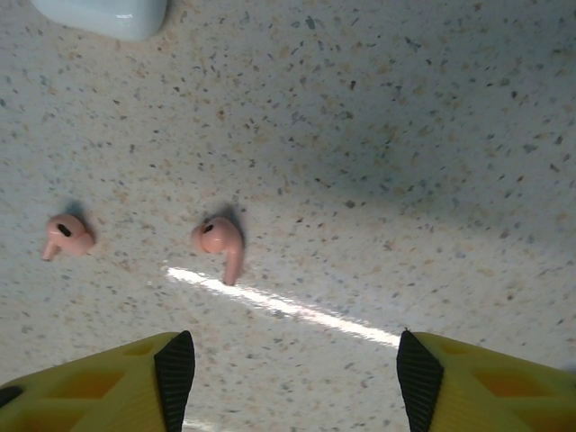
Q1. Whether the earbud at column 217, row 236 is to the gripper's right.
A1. no

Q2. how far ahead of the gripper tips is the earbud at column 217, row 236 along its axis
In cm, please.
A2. 6.4

